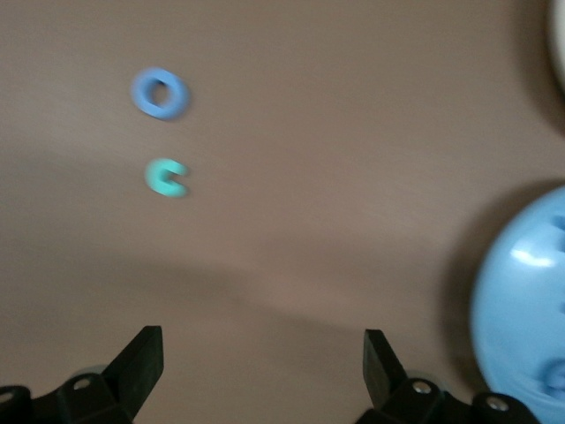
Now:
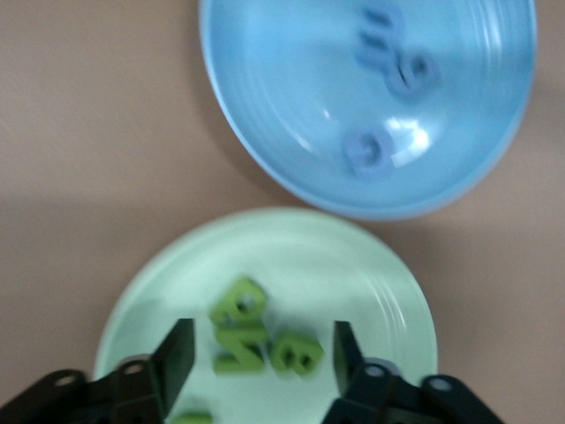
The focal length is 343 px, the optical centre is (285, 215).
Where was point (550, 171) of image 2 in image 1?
out of view
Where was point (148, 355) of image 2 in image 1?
on the gripper
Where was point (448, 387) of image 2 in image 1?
on the gripper
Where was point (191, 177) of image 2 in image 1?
hidden
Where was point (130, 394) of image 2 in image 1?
on the gripper
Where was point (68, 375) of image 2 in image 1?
on the gripper
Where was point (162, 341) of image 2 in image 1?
on the gripper
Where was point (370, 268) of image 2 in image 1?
out of view
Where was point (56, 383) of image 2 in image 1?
on the gripper
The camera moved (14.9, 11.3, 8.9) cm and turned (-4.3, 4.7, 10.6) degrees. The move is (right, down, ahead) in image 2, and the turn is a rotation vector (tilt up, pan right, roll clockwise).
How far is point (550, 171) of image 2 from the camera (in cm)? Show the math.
Same point in image 1: out of view, so can't triangulate
Estimated depth ≈ 24.7 cm
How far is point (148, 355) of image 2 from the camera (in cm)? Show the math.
Same point in image 1: it moves with the camera, so can't triangulate
Estimated depth ≈ 12.4 cm
